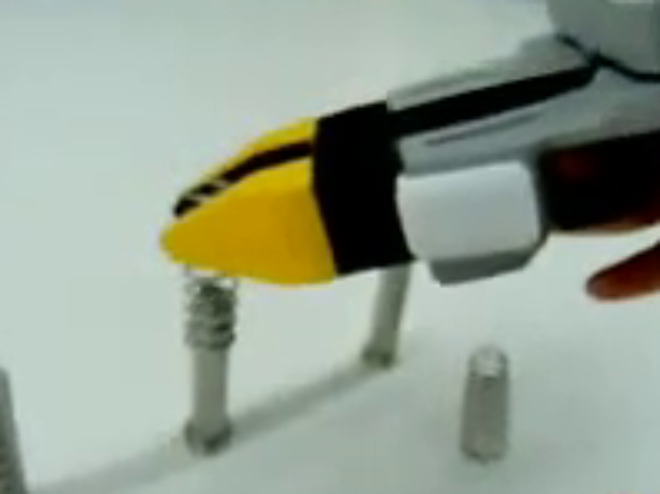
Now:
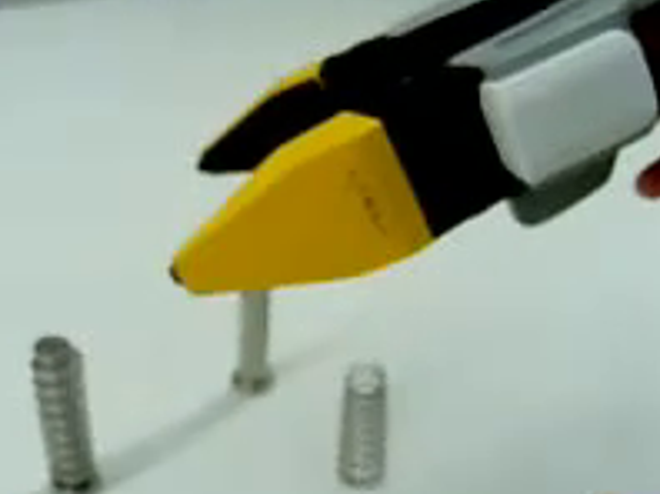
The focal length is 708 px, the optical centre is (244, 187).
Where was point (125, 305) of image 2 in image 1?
hidden
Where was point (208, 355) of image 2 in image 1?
[322, 333]
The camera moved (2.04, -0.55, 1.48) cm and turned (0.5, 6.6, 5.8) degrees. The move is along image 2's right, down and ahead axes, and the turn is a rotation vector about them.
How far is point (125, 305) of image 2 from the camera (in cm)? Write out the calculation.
Same point in image 1: hidden, so can't triangulate
Depth by eye ≈ 31.8 cm
